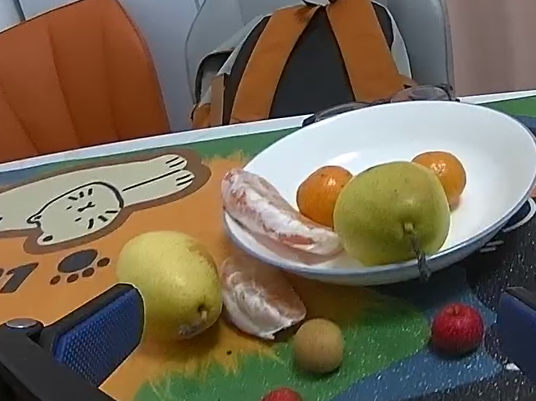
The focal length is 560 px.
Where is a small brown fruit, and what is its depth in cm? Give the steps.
Location: (318, 344)
Edge pixels: (291, 347), (344, 347)
Size in pixels = 344 - 291 = 53 px
Physical size ≈ 2.6 cm
Distance = focal length · physical size / size in pixels = 560 · 2.6 / 53 = 27.5 cm
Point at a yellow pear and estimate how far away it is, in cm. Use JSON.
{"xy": [172, 284], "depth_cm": 27.7}
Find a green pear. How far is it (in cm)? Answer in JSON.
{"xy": [391, 213], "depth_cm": 26.1}
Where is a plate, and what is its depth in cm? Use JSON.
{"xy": [488, 142], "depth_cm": 37.5}
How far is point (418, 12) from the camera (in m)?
0.800
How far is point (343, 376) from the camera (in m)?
0.258
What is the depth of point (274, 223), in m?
0.324
